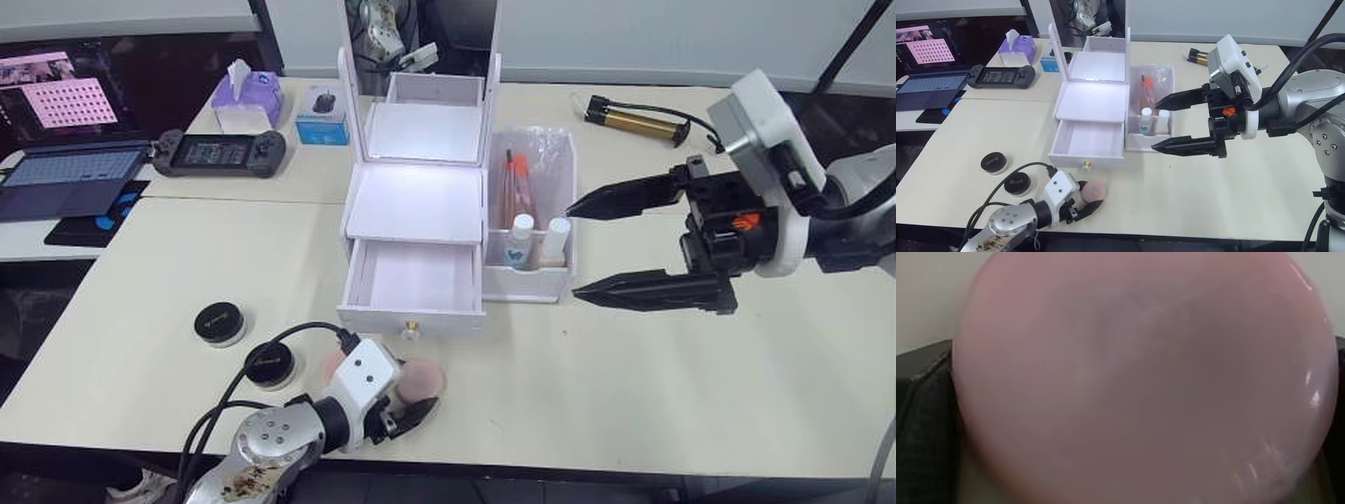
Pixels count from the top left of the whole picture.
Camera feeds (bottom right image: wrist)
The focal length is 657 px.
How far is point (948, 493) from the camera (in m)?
0.088
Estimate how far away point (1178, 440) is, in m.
0.078
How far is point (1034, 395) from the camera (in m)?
0.082
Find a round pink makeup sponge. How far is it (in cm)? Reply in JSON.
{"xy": [1143, 375], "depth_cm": 8.2}
